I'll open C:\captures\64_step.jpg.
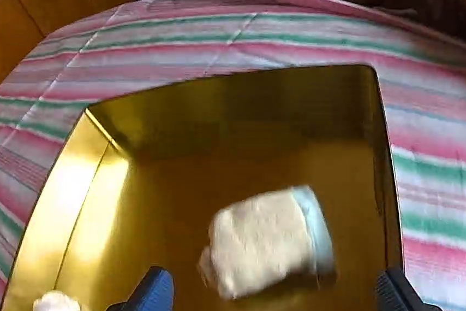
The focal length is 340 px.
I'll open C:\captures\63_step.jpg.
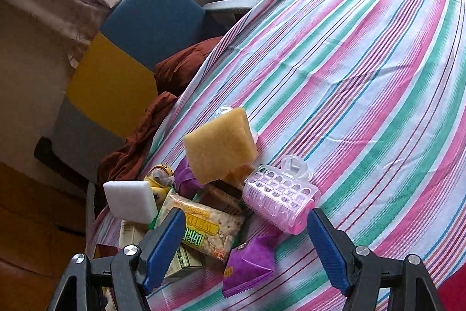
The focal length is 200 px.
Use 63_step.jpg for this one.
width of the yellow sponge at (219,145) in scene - 7.2 centimeters
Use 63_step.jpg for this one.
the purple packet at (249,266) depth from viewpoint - 13.8 centimeters
